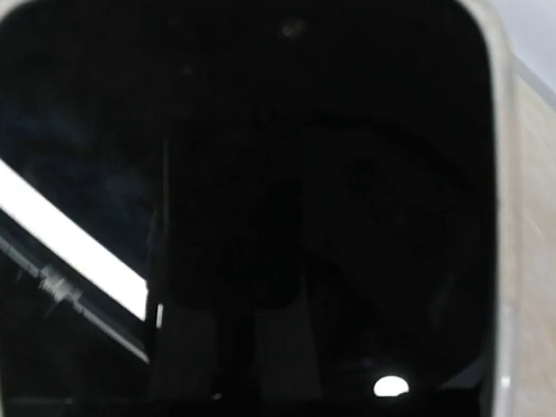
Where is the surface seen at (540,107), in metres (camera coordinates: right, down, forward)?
(0.205, -0.079, 0.416)

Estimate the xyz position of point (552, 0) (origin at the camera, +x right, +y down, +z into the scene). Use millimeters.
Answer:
(212, -161, 400)

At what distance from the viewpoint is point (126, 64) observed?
0.072m

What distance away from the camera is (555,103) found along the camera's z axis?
44.0 centimetres

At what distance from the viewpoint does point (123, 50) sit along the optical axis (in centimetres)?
7.2

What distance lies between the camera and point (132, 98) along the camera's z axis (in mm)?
72

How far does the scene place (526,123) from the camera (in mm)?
403

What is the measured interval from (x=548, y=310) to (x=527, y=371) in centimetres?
4.6

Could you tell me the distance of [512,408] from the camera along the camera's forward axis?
12.21 inches

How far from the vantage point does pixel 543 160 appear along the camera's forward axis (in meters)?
0.396

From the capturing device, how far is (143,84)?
2.83 inches

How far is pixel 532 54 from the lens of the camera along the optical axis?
441 mm

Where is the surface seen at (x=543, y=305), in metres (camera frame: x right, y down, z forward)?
(0.174, 0.062, 0.346)
